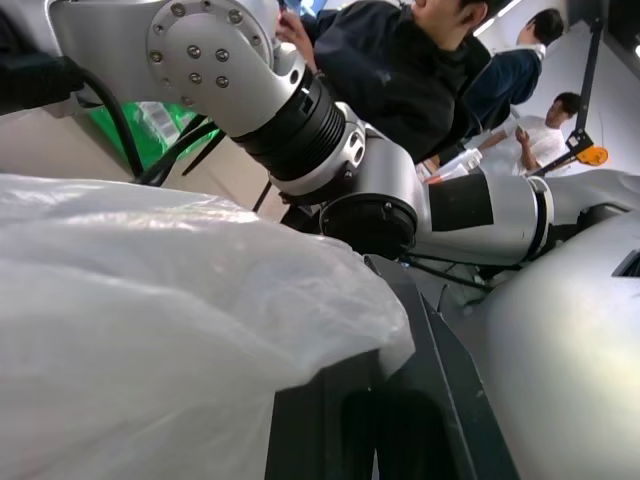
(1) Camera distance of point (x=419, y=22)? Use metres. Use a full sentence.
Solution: By my estimate, point (x=419, y=22) is 0.95 m from the camera.
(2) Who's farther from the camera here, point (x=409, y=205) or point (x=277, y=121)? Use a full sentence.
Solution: Comparing point (x=277, y=121) and point (x=409, y=205), the more distant object is point (x=409, y=205).
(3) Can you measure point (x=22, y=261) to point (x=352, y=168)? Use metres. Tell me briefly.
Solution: Straight-line distance, point (x=22, y=261) to point (x=352, y=168): 0.19 m.
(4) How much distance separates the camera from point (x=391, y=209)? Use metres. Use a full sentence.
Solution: From where the picture was taken, point (x=391, y=209) is about 0.24 m away.
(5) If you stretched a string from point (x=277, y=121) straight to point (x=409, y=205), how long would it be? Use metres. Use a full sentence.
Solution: The Euclidean distance from point (x=277, y=121) to point (x=409, y=205) measures 0.10 m.
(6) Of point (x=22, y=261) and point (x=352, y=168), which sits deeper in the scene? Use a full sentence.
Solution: Comparing point (x=352, y=168) and point (x=22, y=261), the more distant object is point (x=352, y=168).
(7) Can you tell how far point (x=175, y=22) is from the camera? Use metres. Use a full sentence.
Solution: The camera sees point (x=175, y=22) at a depth of 0.17 m.
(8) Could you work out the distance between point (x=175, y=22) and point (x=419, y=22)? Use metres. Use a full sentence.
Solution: The segment joining point (x=175, y=22) and point (x=419, y=22) has a length of 0.94 m.
